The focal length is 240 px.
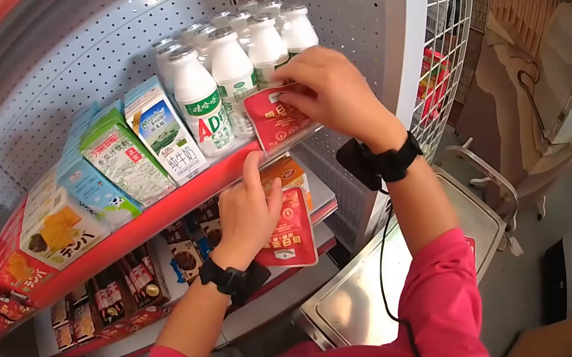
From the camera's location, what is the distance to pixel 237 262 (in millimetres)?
282

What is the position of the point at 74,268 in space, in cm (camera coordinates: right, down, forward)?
(-32.9, 14.9, 24.7)

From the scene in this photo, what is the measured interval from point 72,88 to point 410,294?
0.68 m

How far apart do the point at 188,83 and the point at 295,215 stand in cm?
21.8

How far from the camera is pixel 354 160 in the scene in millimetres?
282

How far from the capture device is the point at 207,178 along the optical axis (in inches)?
11.95

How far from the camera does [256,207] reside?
0.29m

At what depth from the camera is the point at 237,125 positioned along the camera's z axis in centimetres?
29.7

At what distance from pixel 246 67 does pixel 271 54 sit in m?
0.03

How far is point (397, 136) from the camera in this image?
0.757ft

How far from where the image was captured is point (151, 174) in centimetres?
25.2

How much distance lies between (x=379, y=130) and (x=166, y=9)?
1.468ft

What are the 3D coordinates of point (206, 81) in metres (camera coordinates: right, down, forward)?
(-0.085, -0.105, 0.234)

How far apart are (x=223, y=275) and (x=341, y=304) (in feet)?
5.17

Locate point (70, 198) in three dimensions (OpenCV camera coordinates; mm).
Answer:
(-262, 28, 205)

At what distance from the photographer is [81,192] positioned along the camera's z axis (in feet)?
0.66

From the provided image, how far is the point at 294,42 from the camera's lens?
26.4cm
